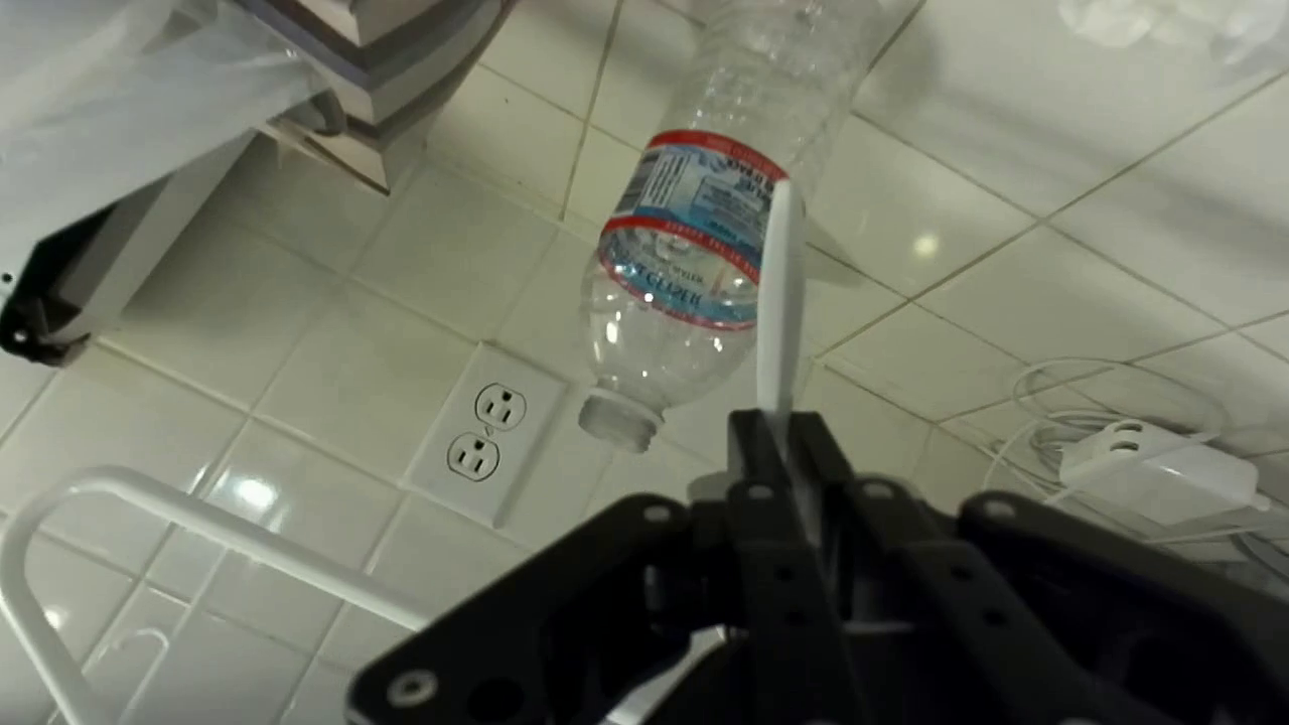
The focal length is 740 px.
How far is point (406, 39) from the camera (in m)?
0.245
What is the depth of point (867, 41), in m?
0.300
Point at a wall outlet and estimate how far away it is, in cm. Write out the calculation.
Pixel: (485, 434)
Edges: (448, 507), (523, 362)
Size in pixels = √((523 − 448)² + (507 − 362)²) = 163 px
Actual size ≈ 11.0 cm
Distance from the camera = focal length × actual size / size in pixels = 740 × 11.0 / 163 = 49.9 cm
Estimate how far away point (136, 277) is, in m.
0.444
